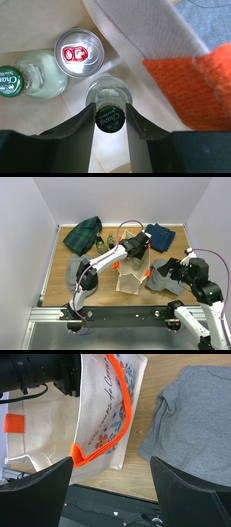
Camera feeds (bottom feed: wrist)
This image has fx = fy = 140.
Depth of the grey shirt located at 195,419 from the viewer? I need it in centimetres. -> 31.5
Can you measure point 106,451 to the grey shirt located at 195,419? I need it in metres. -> 0.216
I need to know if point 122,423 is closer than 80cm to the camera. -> yes
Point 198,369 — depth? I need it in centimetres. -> 32.7
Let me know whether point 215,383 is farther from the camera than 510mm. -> no
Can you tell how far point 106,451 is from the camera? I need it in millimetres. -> 348
